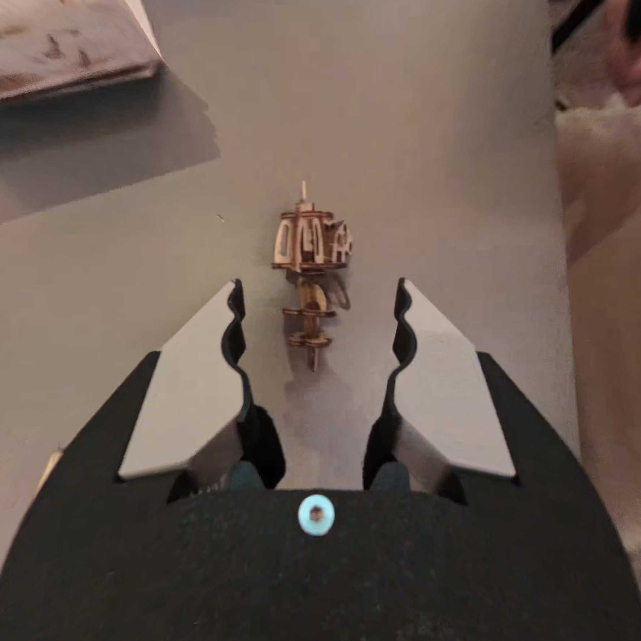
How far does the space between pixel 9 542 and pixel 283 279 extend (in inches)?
10.10

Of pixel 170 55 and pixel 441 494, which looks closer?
pixel 441 494

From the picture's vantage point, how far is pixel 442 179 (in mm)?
222

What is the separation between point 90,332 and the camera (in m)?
0.20

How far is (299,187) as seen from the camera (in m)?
0.21

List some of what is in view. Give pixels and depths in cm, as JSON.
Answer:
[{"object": "grey table", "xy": [86, 321], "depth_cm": 20.5}, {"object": "wooden model", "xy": [311, 265], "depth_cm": 17.2}]

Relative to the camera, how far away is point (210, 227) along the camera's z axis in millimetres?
210

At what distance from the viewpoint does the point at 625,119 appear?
279mm

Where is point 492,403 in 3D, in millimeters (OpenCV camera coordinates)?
(44, 21, 75)

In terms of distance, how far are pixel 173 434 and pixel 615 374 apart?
0.33 m

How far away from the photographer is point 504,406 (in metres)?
0.07

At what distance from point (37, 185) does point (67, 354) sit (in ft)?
0.40

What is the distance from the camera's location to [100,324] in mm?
205

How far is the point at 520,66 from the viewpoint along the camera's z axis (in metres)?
0.23

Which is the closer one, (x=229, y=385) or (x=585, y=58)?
(x=229, y=385)

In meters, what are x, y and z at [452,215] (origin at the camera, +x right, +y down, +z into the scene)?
(0.101, -0.082, 0.222)

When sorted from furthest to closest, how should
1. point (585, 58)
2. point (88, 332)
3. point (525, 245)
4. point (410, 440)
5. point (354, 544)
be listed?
point (585, 58) → point (525, 245) → point (88, 332) → point (410, 440) → point (354, 544)

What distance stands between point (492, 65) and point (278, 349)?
0.911 feet
